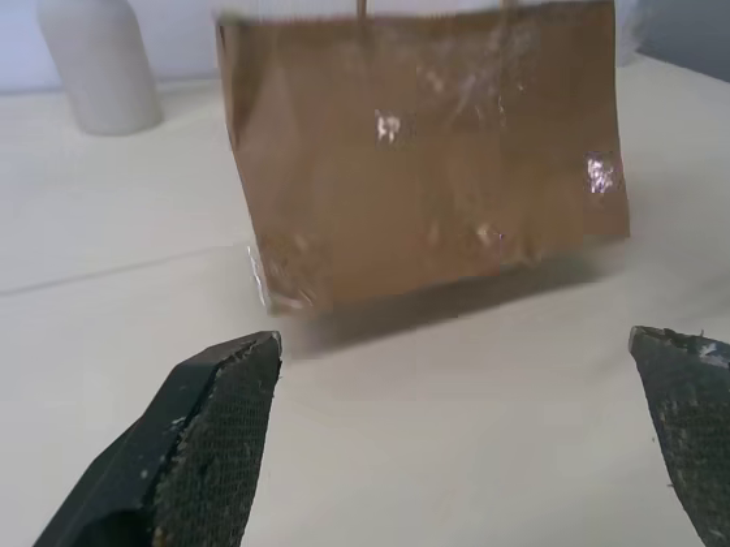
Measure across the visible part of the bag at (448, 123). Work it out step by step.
True size: about 20.6 cm
Endpoints: (239, 170), (613, 87)
Size in pixels = sqrt((613 - 239)^2 + (170 - 87)^2) = 383 px
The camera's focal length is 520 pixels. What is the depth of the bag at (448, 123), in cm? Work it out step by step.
Distance from the camera = focal length * true size / size in pixels = 520 * 20.6 / 383 = 28.0 cm
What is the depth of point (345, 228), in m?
0.250
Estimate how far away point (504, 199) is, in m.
0.275
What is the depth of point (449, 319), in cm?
28.4
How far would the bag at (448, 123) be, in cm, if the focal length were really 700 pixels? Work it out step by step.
Distance from the camera = focal length * true size / size in pixels = 700 * 20.6 / 383 = 37.7 cm
